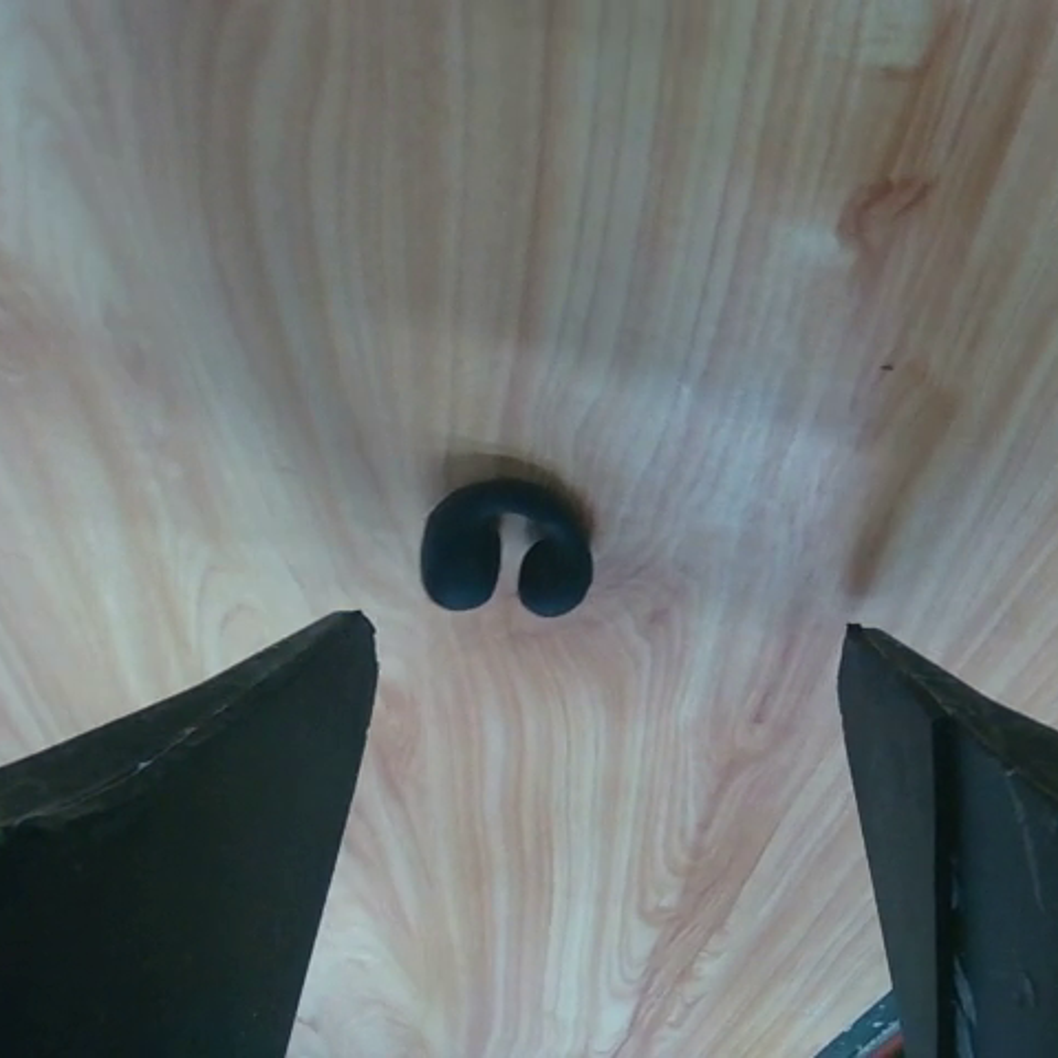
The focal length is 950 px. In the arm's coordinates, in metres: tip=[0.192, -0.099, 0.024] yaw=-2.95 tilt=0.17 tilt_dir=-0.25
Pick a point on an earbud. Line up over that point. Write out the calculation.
Earbud: at (466, 519)
Where the gripper would land: (617, 575)
Error right in the image ~ -0.022 m
Error up in the image ~ 0.019 m
Image right, in the arm's axes = (cos(yaw), sin(yaw)) = (cos(-2.95), sin(-2.95)) = (-0.982, -0.190)
Image up, in the arm's axes = (-sin(yaw), cos(yaw)) = (0.190, -0.982)
Move = error right * image right + error up * image up = -0.022 * (-0.982, -0.190) + 0.019 * (0.190, -0.982) = (0.025, -0.014) m
Goal = tip + move = (0.192, -0.099) + (0.025, -0.014) = (0.217, -0.113) m
Distance to move = sqrt(0.025**2 + (-0.014)**2) = 0.029 m
Lined up already (within 0.02 m)? 0.029 >= 0.02, so no
